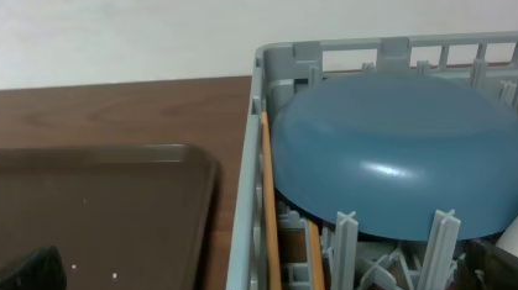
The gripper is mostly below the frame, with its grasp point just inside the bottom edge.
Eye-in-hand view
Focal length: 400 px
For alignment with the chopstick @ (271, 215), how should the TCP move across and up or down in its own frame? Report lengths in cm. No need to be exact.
right: 1, then down: 9

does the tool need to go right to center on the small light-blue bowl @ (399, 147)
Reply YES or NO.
YES

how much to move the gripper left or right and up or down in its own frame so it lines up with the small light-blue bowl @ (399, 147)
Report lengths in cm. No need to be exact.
right: 9, then down: 4

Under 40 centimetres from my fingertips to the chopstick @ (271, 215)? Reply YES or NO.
YES

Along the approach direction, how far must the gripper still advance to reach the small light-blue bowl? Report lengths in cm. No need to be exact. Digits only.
14

